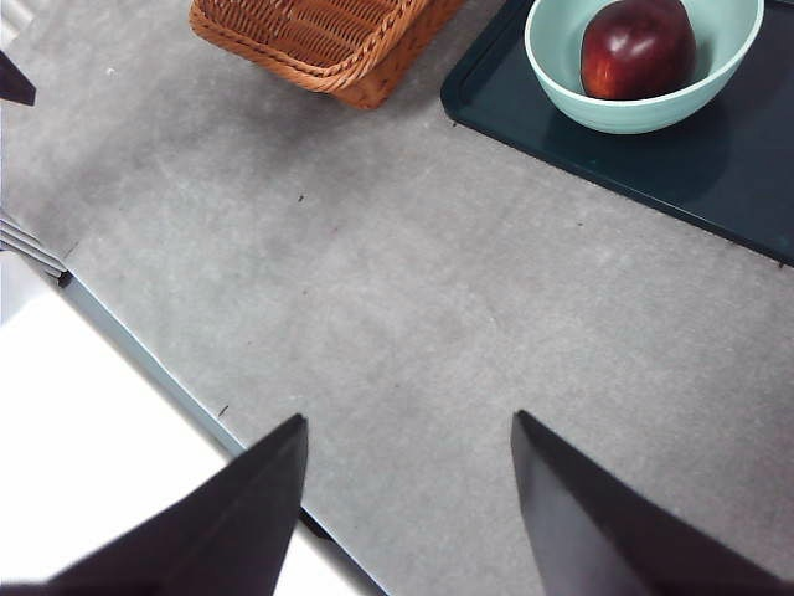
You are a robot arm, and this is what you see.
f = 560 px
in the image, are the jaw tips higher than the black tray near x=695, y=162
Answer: no
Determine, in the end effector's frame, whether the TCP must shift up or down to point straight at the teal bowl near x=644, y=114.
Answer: up
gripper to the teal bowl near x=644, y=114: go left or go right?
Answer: right
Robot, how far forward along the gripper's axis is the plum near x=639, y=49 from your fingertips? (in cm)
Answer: ~21.9 centimeters
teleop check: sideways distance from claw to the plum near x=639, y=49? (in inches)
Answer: right by 4.8 inches
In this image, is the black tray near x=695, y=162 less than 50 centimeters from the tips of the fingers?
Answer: yes
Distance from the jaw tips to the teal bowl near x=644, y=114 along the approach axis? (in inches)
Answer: ~7.8 inches
